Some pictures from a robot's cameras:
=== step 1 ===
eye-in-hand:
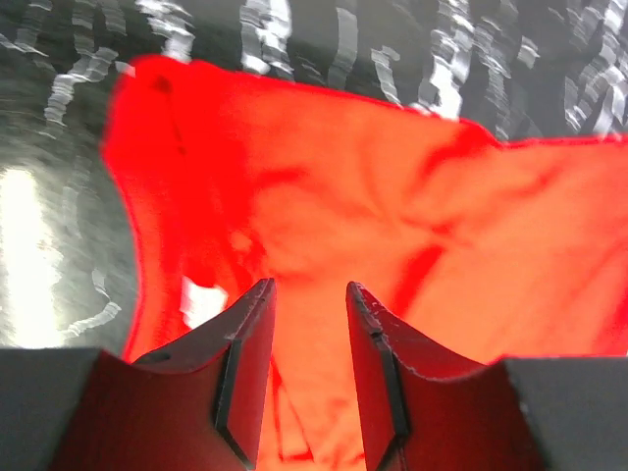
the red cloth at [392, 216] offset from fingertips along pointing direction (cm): 10.3
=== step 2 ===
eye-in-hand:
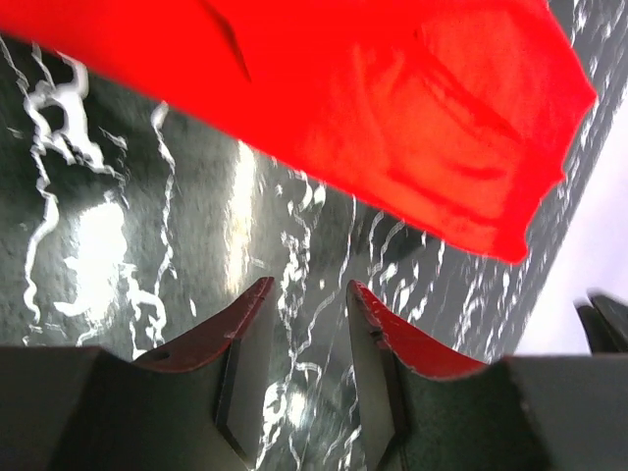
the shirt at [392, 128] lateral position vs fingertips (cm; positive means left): -5.5
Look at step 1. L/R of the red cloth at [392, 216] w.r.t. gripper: right
